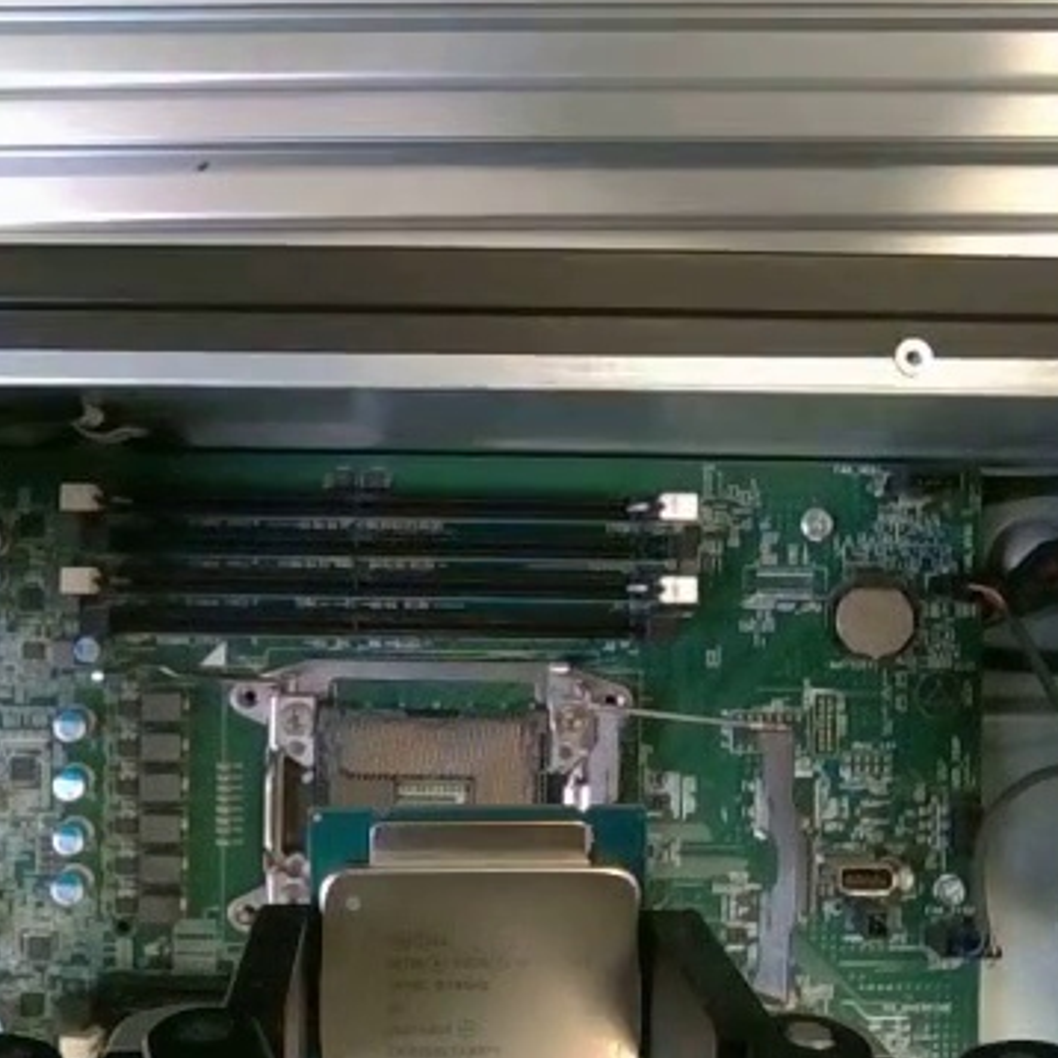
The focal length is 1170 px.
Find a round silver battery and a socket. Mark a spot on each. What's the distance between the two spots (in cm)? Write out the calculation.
Round silver battery: pixel (873, 616), depth ~ 30.0 cm
Socket: pixel (441, 740), depth ~ 29.8 cm
Offset in the image plane ~ 11.6 cm
Depth offset = 30.0 - 29.8 = 0.2 cm
Distance = sqrt(offset in the image plane**2 + depth offset**2) = sqrt(11.6**2 + 0.2**2) = 11.6 cm
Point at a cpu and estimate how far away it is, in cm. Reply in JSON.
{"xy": [477, 1018], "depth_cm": 13.8}
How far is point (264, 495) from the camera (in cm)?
30.6
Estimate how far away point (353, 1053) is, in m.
0.139
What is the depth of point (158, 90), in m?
0.333
